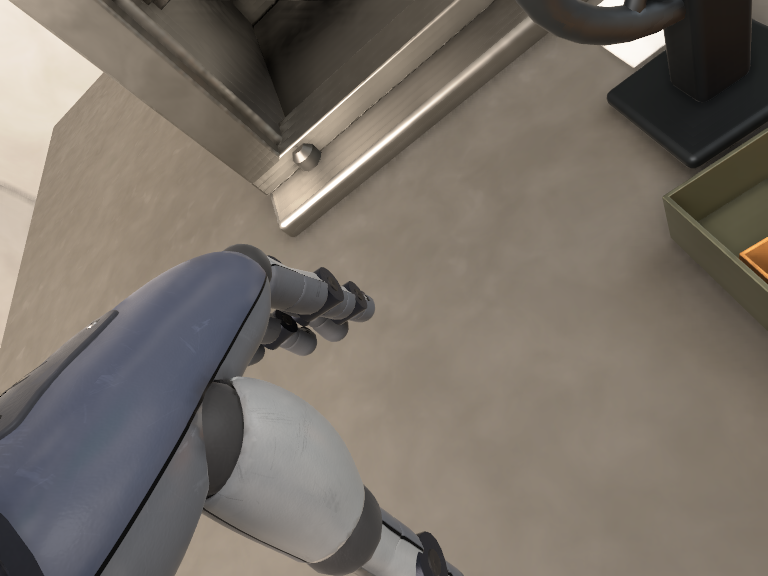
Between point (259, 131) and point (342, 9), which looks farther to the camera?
point (342, 9)

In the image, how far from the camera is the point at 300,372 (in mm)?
456

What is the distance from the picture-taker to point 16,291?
101.0 cm

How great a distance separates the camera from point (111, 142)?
107.0 centimetres

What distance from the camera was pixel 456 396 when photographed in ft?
1.171

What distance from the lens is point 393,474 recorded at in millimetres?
359

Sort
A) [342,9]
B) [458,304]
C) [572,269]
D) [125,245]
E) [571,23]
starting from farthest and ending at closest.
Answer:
[125,245]
[342,9]
[458,304]
[572,269]
[571,23]

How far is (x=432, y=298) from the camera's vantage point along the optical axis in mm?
406

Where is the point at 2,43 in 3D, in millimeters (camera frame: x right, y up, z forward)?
(-2011, 1289, 2521)

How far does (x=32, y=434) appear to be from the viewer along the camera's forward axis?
0.072 meters

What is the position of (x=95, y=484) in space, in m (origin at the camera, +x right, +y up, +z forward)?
(-0.041, -0.028, 0.068)

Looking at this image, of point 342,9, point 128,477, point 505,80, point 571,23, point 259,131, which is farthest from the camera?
point 342,9

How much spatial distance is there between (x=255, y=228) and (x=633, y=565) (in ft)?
1.660

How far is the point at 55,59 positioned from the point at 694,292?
3341mm

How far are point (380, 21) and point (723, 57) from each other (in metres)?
0.408

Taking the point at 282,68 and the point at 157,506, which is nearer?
the point at 157,506

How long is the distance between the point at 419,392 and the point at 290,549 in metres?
0.277

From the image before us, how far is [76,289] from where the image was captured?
32.95 inches

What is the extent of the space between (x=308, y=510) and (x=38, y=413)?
0.174 feet

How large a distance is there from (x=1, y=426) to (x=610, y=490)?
0.973 feet

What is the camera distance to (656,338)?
0.298 m

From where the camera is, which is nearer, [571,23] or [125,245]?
[571,23]

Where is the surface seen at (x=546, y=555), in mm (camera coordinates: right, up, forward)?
(96, -158, 283)
